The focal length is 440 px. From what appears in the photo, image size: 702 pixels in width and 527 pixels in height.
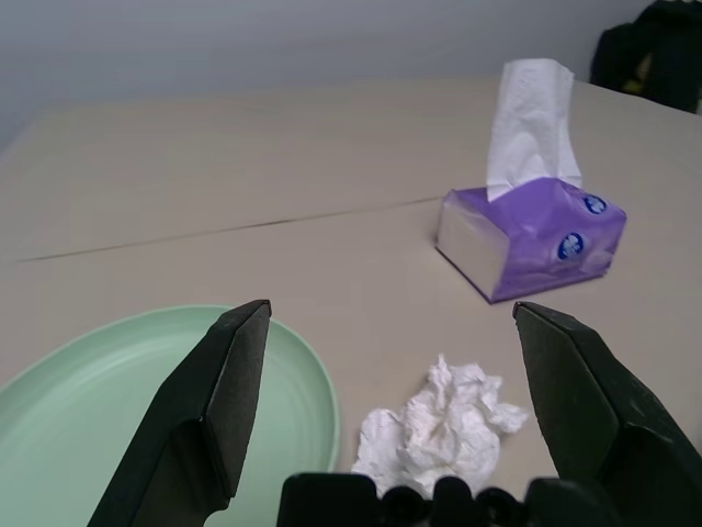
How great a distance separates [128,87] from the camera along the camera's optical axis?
43.67 inches

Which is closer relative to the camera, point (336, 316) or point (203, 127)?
point (336, 316)

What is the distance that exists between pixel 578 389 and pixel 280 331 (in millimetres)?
205

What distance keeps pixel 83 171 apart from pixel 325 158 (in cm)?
32.8

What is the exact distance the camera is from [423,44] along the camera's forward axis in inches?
50.83

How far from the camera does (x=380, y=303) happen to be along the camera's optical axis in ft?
1.13

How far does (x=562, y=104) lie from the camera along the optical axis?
354 mm

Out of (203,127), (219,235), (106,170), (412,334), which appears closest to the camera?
(412,334)

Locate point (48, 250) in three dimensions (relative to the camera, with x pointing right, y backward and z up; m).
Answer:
(-0.296, -0.410, 0.014)

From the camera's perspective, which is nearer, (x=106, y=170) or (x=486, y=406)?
(x=486, y=406)

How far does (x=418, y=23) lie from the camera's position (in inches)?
49.16

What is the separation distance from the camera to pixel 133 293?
1.168ft

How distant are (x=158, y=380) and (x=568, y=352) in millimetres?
243

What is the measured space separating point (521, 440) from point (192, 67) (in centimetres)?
120.0

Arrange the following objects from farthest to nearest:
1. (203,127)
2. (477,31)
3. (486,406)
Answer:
(477,31) > (203,127) > (486,406)

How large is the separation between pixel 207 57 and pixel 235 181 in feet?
2.52

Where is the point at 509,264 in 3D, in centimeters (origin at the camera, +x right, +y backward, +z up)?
(11.6, -31.9, 0.1)

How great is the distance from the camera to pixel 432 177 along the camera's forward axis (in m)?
0.55

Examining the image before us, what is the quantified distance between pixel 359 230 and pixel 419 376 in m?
0.20

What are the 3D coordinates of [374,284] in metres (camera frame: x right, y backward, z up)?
(0.018, -0.366, -0.016)

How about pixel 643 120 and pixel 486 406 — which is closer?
pixel 486 406

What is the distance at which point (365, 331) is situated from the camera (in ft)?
1.05

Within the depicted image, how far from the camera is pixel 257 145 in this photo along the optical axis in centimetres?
65.6
